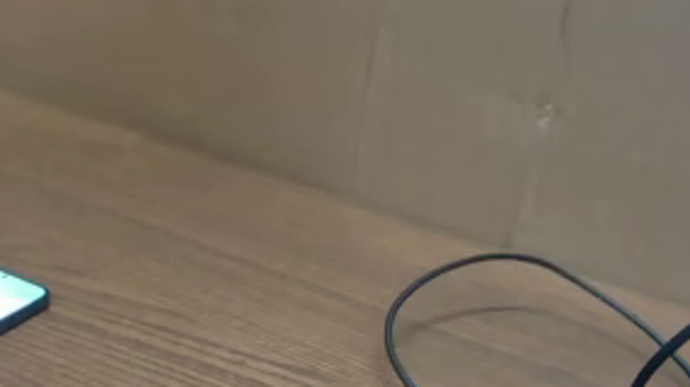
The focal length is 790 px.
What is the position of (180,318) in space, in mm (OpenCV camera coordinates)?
(-104, 78, 484)

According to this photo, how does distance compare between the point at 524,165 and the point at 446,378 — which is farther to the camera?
the point at 524,165

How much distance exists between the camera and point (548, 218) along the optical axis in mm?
638

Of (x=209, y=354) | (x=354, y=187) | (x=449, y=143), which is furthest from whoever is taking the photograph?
(x=354, y=187)

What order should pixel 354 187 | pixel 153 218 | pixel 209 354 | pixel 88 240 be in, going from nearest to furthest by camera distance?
pixel 209 354 < pixel 88 240 < pixel 153 218 < pixel 354 187

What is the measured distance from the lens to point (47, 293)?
0.468 m

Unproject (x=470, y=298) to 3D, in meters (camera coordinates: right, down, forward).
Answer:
(0.088, 0.075, 0.566)

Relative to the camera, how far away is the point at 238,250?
58.4 centimetres

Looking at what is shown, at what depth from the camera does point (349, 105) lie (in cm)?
69.4

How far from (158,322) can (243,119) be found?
0.320m

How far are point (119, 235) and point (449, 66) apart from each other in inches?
11.48

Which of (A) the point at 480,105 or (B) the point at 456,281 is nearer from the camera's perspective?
(B) the point at 456,281

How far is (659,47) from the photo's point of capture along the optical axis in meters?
0.571

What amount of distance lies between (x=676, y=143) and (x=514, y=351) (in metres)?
0.201

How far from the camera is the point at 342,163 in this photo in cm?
71.3

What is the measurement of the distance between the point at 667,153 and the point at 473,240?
16.2 centimetres

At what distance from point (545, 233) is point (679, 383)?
6.79 inches

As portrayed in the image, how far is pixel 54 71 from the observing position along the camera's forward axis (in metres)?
0.882

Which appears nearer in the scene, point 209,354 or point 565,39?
point 209,354

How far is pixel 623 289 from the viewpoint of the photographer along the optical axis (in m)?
0.616

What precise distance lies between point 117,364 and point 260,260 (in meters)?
0.165

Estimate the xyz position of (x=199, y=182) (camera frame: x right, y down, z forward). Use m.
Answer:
(-0.131, -0.009, 0.700)

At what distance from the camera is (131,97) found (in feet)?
2.711
